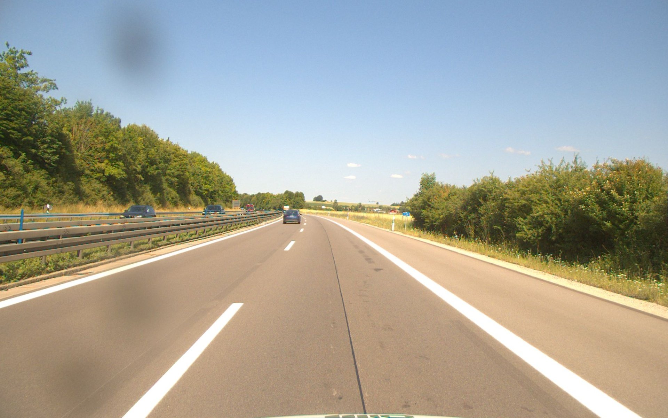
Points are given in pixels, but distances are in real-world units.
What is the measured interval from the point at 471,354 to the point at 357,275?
23.4 feet

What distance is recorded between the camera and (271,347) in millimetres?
6208

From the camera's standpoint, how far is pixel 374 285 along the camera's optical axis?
11528 mm

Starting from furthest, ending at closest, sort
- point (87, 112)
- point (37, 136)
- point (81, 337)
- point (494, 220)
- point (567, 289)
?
point (87, 112) > point (37, 136) > point (494, 220) > point (567, 289) > point (81, 337)

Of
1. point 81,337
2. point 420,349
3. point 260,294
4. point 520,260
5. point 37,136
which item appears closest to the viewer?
point 420,349

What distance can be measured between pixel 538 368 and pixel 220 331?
12.3ft

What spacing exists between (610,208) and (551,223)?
2.69 metres

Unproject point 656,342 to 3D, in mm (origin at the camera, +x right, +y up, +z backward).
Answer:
(3782, -1550, -6698)

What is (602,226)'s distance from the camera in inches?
642

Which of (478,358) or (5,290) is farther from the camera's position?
(5,290)

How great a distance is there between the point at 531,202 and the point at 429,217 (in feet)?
66.0

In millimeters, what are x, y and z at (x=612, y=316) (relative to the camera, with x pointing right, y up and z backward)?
(4014, -1556, -8255)

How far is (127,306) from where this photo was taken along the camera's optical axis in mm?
8673

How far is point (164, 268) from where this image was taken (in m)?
14.1

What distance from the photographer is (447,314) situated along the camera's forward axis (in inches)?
329

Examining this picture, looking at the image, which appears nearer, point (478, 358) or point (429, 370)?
point (429, 370)

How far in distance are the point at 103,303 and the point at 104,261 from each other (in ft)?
23.5

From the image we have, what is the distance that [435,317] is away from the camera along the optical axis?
8.17 metres

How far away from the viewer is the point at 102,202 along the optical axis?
6432cm

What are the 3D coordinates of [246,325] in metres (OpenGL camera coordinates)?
(-1.23, -1.51, -7.46)

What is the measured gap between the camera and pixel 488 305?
915 centimetres

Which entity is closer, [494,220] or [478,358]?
[478,358]

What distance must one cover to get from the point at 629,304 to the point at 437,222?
2774cm
